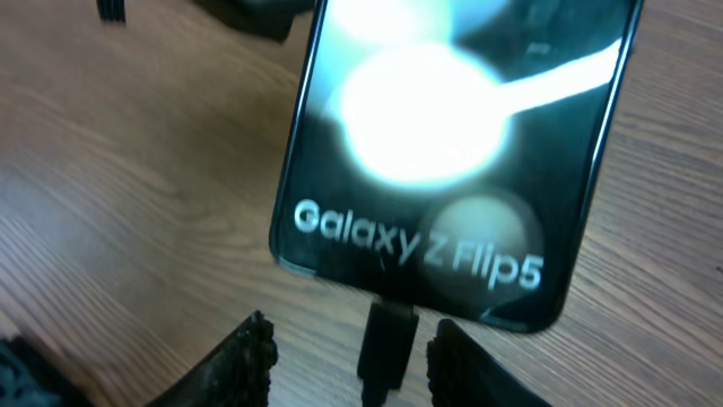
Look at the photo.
- How far forward until the jaws are level with the phone @ (x=458, y=89)? Give it in centimetres. Tell me briefly.
- 1.2 centimetres or so.
- Horizontal alignment with the phone @ (x=458, y=89) requires moving which way, left or right? Tell me briefly.
- Right, judging by the image.
